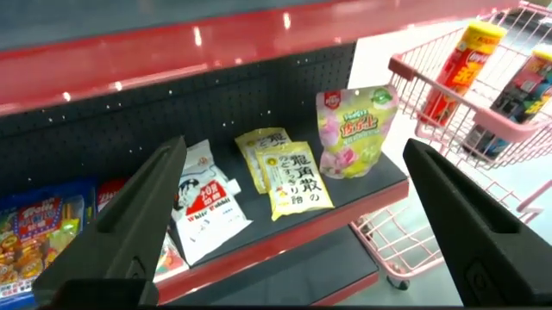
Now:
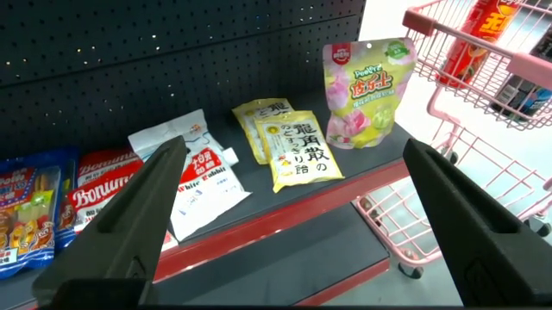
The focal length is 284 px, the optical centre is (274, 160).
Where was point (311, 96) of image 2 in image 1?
[307, 124]
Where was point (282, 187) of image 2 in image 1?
[279, 216]
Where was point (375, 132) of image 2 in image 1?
[363, 165]
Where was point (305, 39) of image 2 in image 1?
[302, 77]
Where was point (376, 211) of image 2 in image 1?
[367, 226]
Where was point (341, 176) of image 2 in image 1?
[332, 205]
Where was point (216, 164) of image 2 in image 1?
[222, 195]
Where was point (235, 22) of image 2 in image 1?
[239, 67]
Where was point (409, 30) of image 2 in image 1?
[393, 75]
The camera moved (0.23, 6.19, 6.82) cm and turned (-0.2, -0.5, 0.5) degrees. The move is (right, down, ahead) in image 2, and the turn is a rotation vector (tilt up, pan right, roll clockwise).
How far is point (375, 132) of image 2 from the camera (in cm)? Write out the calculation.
Match in image 1: (363, 165)
Lens distortion: small
With the camera's turn undone = (363, 165) rotated by (0.2, 0.5, -0.5) degrees = (366, 163)
Disparity in y = 163 - 132 = 31 px
Pixels from centre = 163 - 160 = 3 px
Depth = (focal length · move down - pixels from centre · move ahead) / disparity = (284 · 6.19 - 3 · 6.82) / 31 = (1757.96 - 20.46) / 31 = 1737.5 / 31 = 56.0 cm
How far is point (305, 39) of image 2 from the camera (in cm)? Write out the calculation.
Match in image 1: (302, 77)
Lens distortion: small
With the camera's turn undone = (302, 77) rotated by (0.2, 0.5, -0.5) degrees = (304, 76)
Disparity in y = 76 - 39 = 37 px
Pixels from centre = 76 - 160 = -84 px
Depth = (focal length · move down - pixels from centre · move ahead) / disparity = (284 · 6.19 - (-84) · 6.82) / 37 = (1757.96 - (-572.88)) / 37 = 2330.84 / 37 = 63.0 cm
